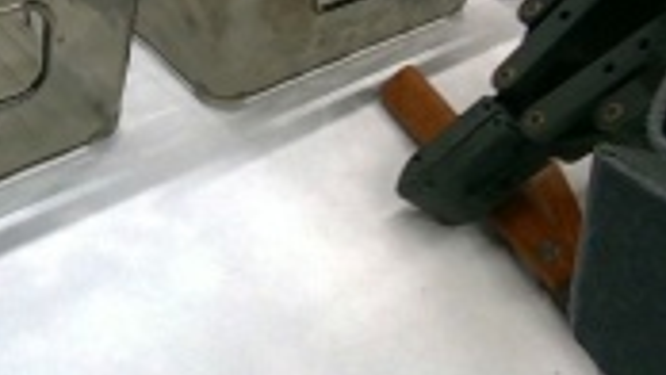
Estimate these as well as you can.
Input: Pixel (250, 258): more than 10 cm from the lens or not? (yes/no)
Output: yes
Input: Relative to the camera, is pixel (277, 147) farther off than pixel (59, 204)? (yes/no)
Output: yes
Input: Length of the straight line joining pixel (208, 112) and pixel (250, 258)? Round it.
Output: 6 cm
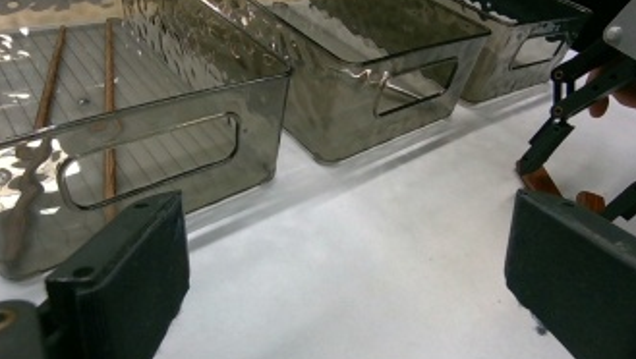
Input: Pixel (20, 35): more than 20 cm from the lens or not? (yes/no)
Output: yes
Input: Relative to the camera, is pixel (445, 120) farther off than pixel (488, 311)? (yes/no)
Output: yes
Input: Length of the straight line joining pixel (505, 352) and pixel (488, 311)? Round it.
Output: 2 cm
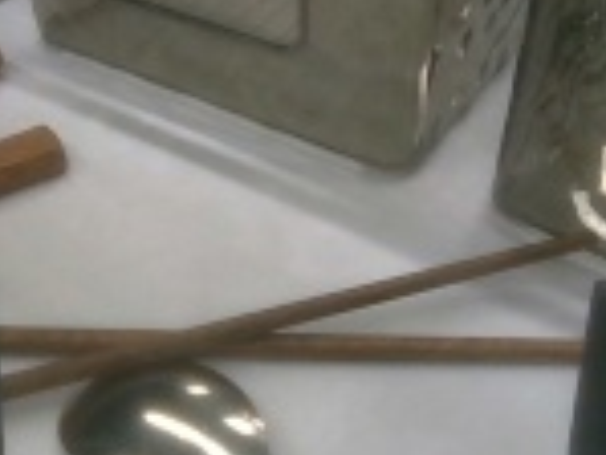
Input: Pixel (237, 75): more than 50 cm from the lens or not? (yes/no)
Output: no
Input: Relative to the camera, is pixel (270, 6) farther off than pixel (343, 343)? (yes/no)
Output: yes
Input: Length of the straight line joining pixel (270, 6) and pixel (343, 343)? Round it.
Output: 15 cm
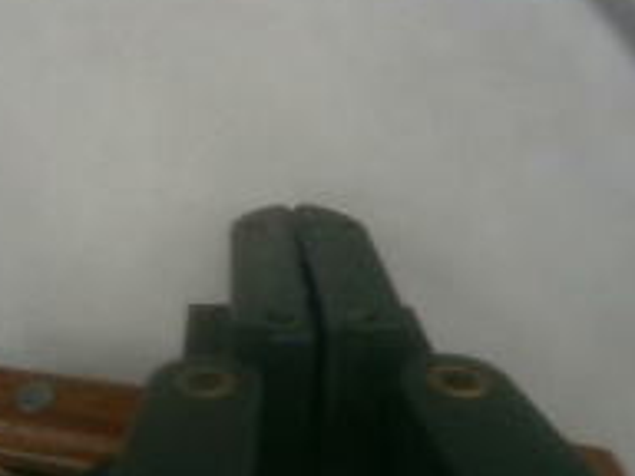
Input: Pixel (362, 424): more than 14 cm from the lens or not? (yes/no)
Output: no
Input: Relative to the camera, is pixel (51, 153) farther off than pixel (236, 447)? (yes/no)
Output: yes
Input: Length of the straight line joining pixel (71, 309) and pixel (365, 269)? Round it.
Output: 6 cm
